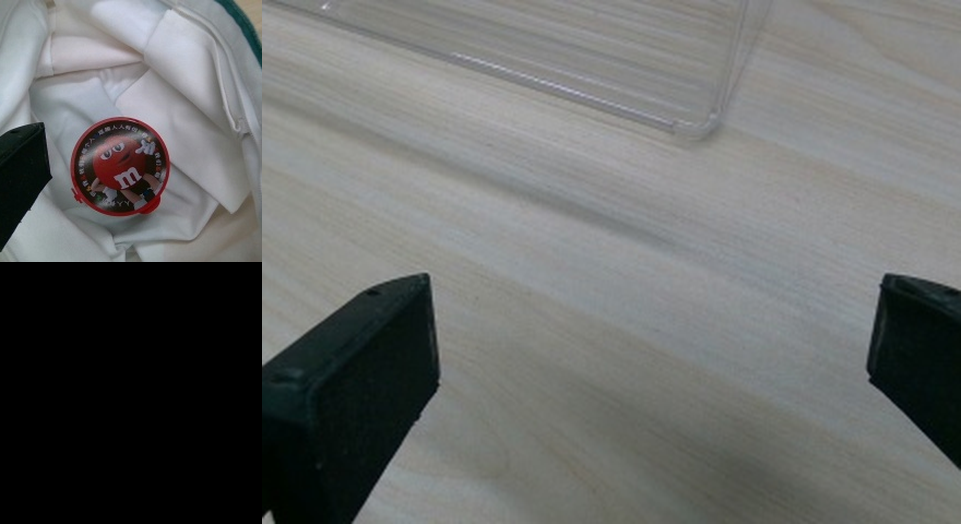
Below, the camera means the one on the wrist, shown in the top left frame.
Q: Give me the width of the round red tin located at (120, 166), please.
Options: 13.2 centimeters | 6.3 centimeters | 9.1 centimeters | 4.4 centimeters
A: 6.3 centimeters
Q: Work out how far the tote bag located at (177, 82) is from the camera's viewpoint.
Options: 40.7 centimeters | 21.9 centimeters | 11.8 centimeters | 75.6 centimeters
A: 21.9 centimeters
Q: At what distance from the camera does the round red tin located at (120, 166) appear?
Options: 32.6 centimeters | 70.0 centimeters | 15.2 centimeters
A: 15.2 centimeters
